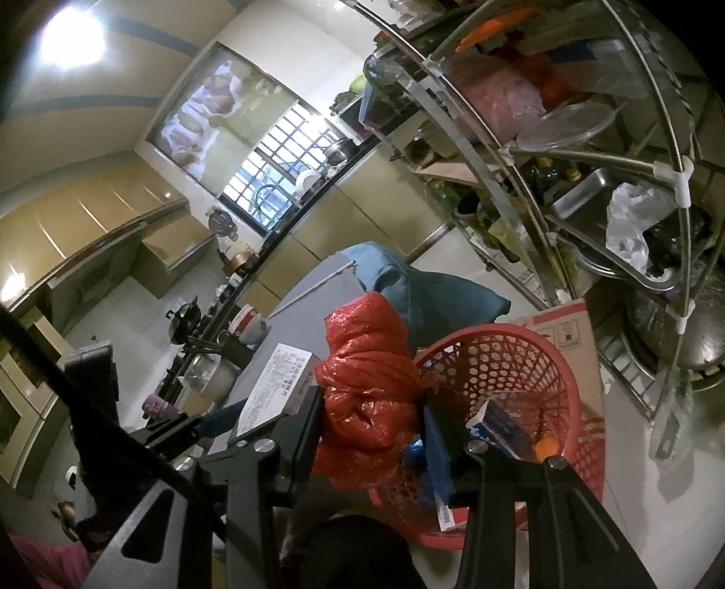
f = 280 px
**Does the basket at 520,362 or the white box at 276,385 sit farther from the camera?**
basket

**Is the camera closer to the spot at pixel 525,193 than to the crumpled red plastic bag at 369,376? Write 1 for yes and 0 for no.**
0

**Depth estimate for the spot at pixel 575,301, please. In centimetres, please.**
34.8

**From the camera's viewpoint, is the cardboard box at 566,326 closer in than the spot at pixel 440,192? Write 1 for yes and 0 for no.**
1

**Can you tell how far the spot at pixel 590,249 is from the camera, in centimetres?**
32.1

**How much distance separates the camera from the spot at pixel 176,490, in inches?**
1.9

